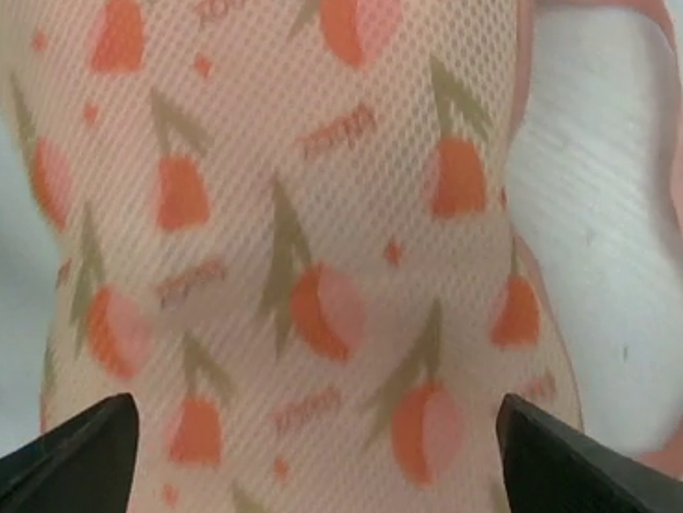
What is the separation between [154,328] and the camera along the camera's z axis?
210 millimetres

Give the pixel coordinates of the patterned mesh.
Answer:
[287, 250]

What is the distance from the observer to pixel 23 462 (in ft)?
0.328

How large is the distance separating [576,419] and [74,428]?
0.156m

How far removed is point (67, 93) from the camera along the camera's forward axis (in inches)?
8.31

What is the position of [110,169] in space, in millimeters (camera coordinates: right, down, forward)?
(-66, -25, 206)

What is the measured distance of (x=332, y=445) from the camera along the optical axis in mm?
216

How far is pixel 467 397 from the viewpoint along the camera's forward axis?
0.694 ft

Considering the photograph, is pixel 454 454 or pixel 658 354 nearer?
pixel 454 454

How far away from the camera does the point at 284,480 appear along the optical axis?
21.7 cm

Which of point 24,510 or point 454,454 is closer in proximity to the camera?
point 24,510

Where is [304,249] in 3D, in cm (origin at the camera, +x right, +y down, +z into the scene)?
(-1.0, -0.2, 20.2)

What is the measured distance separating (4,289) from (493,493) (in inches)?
7.98

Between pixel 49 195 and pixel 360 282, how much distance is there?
0.314 feet

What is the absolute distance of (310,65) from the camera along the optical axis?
0.641 ft

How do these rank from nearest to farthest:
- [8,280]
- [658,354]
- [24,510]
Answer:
[24,510] < [658,354] < [8,280]

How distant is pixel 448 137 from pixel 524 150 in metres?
0.058

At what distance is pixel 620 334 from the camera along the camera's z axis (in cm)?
24.5
